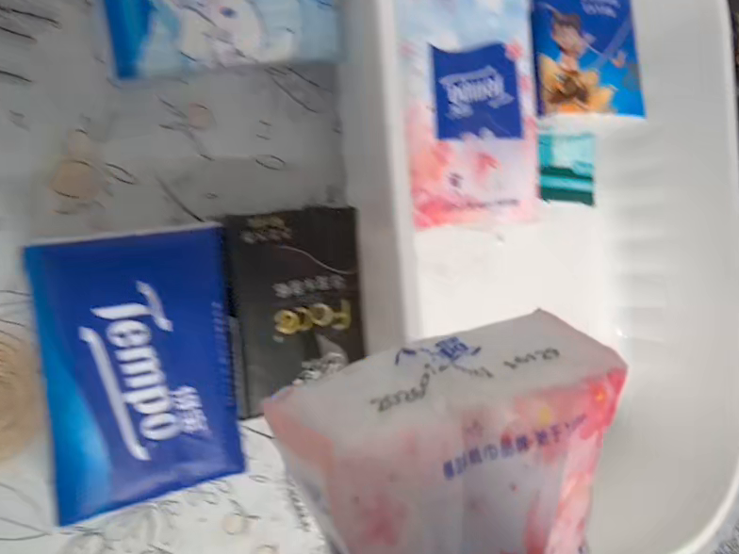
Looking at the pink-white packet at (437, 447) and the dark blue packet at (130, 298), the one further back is the dark blue packet.
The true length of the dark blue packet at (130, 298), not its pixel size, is 70mm.
